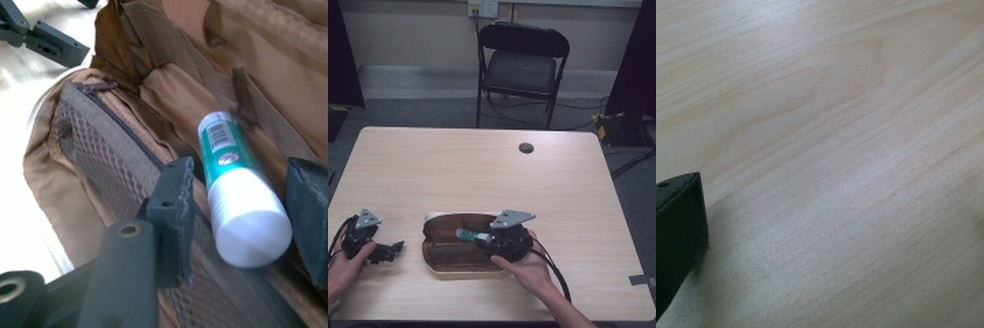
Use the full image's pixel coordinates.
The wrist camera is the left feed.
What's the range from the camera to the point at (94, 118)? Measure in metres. 0.153 m
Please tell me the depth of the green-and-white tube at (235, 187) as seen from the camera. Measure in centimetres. 8.9 cm
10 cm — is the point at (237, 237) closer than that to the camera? yes
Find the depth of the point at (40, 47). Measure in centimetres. 24.1 cm
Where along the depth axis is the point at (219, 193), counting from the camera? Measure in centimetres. 9.2 cm
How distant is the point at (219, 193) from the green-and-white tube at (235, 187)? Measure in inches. 0.2 in
